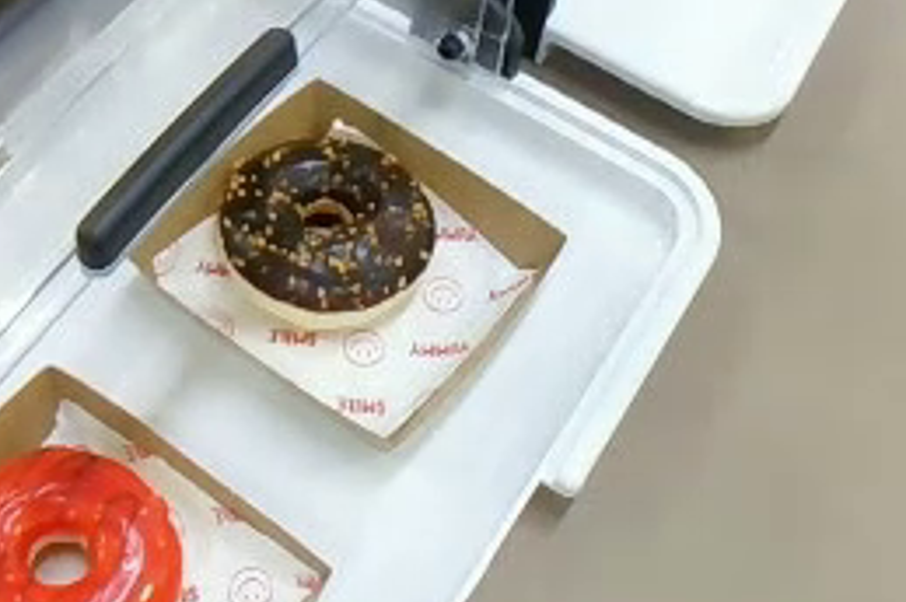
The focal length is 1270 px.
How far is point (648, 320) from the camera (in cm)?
54.8
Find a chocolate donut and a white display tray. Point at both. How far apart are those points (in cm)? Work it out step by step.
Chocolate donut: pixel (323, 222), depth ≈ 52.8 cm
White display tray: pixel (411, 519), depth ≈ 50.1 cm
Difference across the image ≈ 12.8 cm
Depth difference = 52.8 − 50.1 = 2.7 cm
Straight-line distance = √(difference across the image² + depth difference²) = √(12.8² + 2.7²) = 13.1 cm
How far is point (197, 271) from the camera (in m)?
0.53
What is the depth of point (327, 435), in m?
0.51
